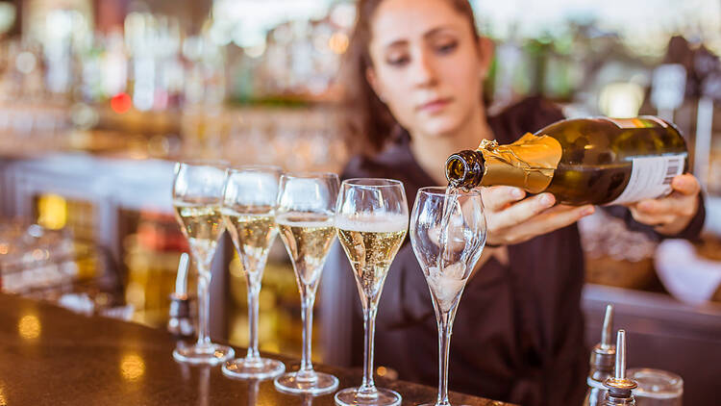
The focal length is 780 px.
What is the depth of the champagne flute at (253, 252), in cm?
101.9
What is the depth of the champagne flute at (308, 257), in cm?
95.8
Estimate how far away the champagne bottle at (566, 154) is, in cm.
112.1
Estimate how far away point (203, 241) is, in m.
1.082
